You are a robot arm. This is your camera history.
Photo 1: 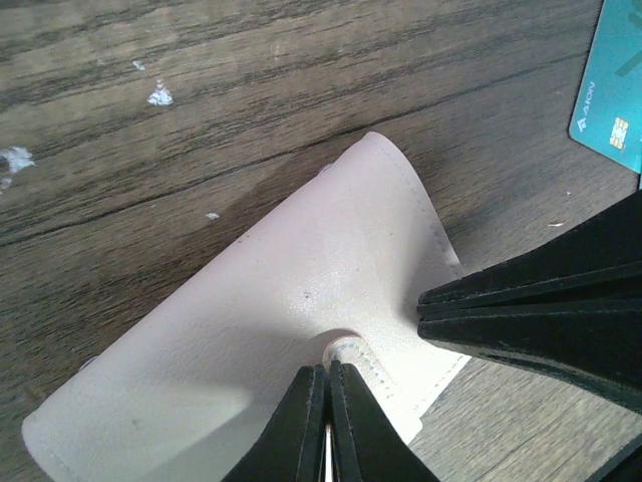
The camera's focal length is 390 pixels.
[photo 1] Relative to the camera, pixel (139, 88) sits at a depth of ninety-one millimetres.
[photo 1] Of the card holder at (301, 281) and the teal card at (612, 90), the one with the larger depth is the teal card.
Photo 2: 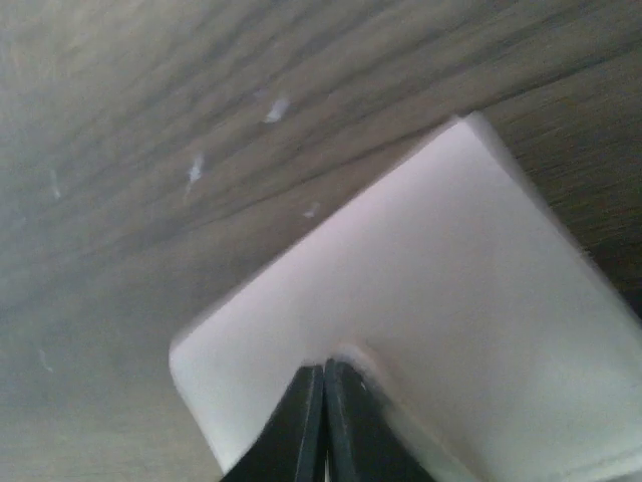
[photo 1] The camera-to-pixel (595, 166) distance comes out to one hundred fifty-two millimetres.
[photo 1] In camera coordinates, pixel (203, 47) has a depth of ninety-five millimetres.
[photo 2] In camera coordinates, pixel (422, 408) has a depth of eighty-three millimetres.
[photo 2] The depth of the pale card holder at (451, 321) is eighty millimetres.
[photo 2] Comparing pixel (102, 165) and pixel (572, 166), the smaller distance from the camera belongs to pixel (572, 166).
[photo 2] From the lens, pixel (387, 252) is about eighty-five millimetres away.
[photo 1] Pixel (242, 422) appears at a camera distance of eighty-nine millimetres.
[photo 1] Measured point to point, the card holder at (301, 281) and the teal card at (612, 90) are one hundred forty-six millimetres apart.
